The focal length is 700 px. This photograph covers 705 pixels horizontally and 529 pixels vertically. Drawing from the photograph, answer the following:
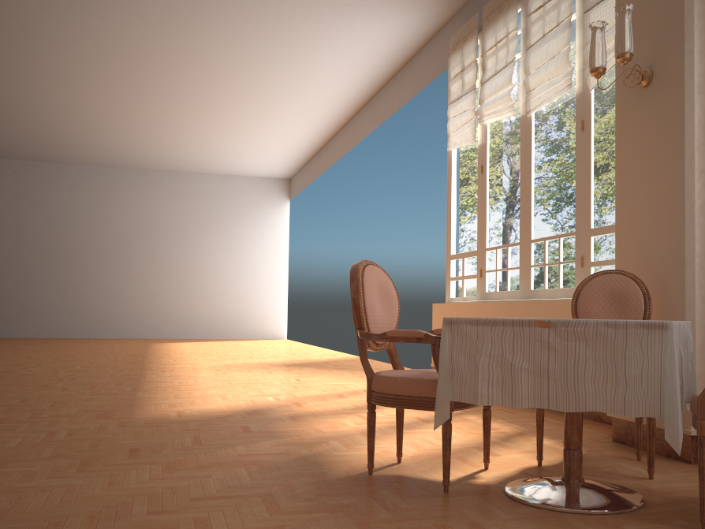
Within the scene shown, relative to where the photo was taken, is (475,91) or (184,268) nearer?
(475,91)

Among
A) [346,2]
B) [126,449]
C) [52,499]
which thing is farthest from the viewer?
[346,2]

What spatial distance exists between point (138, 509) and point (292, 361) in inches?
287

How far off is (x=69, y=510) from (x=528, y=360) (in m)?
1.65

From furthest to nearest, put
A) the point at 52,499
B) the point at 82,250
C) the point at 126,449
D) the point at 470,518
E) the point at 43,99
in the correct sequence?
1. the point at 82,250
2. the point at 43,99
3. the point at 126,449
4. the point at 52,499
5. the point at 470,518

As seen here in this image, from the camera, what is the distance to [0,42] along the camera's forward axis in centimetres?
889

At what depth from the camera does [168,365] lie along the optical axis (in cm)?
865

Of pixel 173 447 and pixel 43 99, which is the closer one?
pixel 173 447

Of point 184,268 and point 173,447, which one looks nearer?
point 173,447

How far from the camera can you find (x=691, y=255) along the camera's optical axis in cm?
334

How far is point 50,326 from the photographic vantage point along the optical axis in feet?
52.1

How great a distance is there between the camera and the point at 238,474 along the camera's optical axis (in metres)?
2.94

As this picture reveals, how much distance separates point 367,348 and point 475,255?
3958 mm

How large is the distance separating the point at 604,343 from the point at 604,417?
2.45m

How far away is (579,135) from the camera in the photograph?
16.9ft

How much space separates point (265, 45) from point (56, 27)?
2.45 metres

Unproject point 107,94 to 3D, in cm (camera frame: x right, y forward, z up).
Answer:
(-378, 1094, 263)

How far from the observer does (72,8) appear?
25.7 feet

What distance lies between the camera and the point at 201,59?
30.7 ft

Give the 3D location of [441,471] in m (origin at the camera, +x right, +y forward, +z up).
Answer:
(0.39, 3.03, -0.91)

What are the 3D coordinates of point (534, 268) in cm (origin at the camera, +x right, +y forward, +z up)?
(149, 571, -3)

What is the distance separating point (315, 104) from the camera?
36.9ft

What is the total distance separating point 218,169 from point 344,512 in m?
14.9
